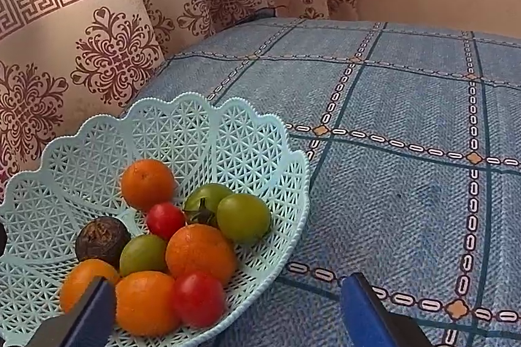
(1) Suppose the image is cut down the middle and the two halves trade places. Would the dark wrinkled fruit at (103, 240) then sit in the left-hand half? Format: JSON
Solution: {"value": "no"}
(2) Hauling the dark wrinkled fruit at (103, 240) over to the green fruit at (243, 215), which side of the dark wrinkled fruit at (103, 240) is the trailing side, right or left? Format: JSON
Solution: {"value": "left"}
